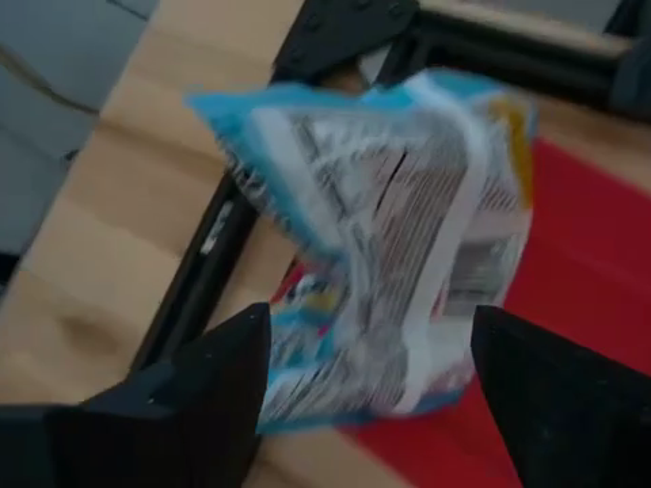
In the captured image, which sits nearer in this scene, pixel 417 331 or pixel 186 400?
pixel 186 400

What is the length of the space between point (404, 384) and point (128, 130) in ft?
0.72

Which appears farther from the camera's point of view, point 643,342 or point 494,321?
point 643,342

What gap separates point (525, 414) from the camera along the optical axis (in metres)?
0.08

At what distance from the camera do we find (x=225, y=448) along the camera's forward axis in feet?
0.24

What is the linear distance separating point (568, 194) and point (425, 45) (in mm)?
102

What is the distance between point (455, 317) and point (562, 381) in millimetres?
92

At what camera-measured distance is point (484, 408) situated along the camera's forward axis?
0.20 meters

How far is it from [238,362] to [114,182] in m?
0.22

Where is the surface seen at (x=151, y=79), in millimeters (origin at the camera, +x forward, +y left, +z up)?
(270, 106, 100)

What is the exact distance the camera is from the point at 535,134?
0.21 m

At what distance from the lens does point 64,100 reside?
130.5 centimetres

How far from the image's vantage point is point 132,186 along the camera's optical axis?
0.26 m

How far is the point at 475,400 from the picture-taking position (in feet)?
0.65

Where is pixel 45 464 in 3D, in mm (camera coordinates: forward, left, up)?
(36, 23, -18)

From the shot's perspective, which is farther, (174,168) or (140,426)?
(174,168)

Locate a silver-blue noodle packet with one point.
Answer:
(373,232)

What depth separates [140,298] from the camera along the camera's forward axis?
0.24 metres
